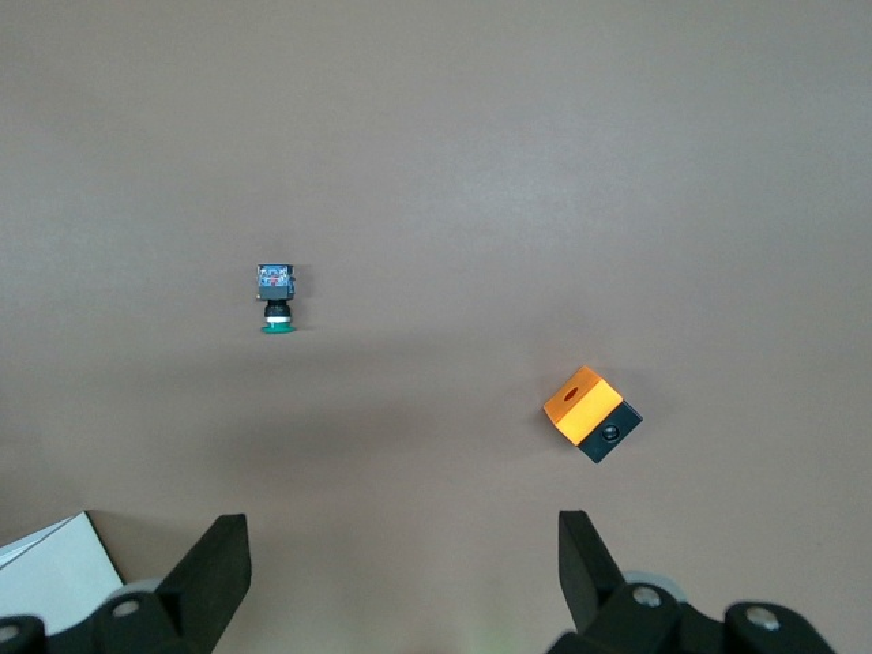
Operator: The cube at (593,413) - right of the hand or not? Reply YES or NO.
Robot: YES
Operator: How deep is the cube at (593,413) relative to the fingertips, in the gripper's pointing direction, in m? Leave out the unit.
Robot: 0.387
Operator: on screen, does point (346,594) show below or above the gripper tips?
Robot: below
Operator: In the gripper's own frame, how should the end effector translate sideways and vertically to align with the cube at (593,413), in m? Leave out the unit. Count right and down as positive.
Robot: (0.178, 0.075)
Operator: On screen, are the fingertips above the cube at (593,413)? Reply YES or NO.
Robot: NO
